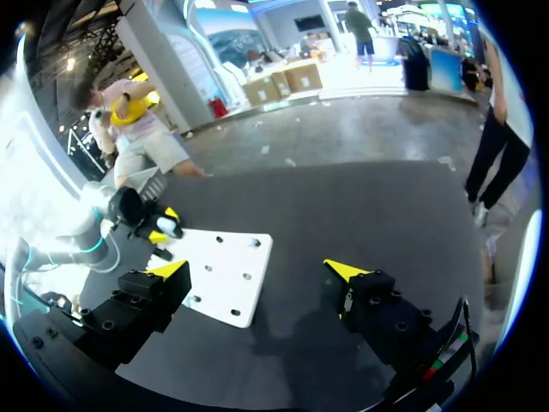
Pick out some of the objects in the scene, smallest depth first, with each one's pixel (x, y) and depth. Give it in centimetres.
white board with holes: [227, 270]; 28.7 cm
cardboard box: [301, 76]; 243.0 cm
cardboard box: [279, 79]; 249.8 cm
cardboard box: [261, 91]; 273.8 cm
red fire extinguisher: [219, 109]; 320.5 cm

